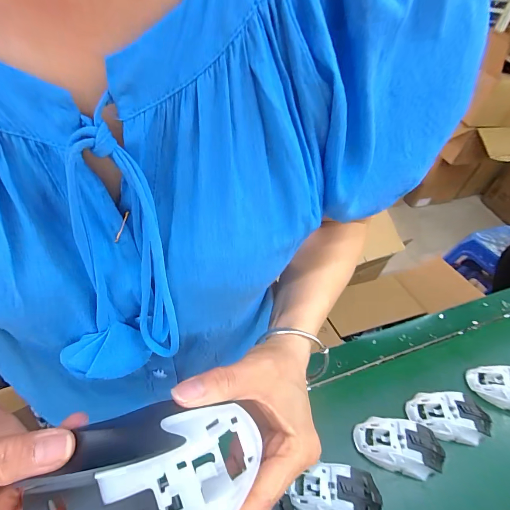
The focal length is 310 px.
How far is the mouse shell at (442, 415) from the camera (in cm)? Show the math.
Opposite edges: (404, 407), (491, 423)
True size ≈ 13.1 cm
Apparent size = √((491 − 404)² + (423 − 407)²) = 88 px
Distance from the camera = focal length × true size ÷ apparent size = 310 × 13.1 ÷ 88 = 46.1 cm
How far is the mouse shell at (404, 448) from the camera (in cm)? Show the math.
Opposite edges: (352, 430), (445, 459)
True size ≈ 13.3 cm
Apparent size = √((445 − 352)² + (459 − 430)²) = 97 px
Distance from the camera = focal length × true size ÷ apparent size = 310 × 13.3 ÷ 97 = 42.5 cm
